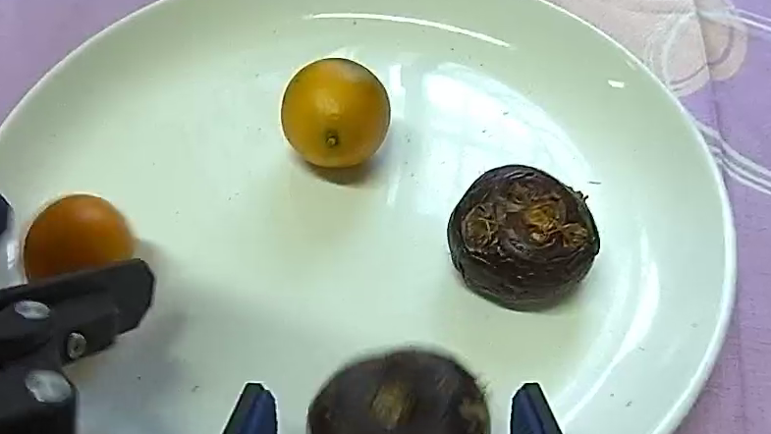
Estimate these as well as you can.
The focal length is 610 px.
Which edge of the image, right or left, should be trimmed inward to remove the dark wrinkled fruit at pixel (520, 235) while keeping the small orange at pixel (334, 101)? right
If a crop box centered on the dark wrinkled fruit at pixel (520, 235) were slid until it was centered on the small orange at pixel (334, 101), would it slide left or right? left
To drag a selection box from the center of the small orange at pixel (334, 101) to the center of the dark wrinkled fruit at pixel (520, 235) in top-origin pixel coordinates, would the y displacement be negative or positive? positive
